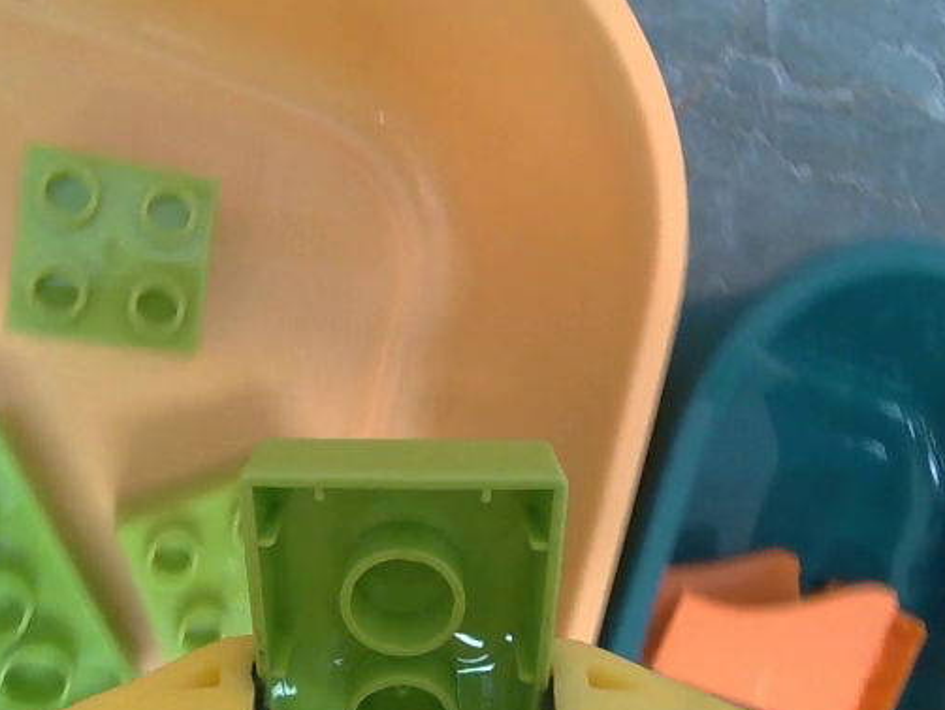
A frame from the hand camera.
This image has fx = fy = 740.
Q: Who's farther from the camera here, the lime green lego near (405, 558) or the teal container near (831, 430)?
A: the teal container
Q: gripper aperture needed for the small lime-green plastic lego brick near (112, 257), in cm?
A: 3.1cm
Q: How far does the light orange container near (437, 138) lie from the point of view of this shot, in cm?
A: 14.5cm
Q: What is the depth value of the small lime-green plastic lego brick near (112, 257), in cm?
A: 12.7cm
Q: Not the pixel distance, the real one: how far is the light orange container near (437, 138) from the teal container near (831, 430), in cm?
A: 14.5cm
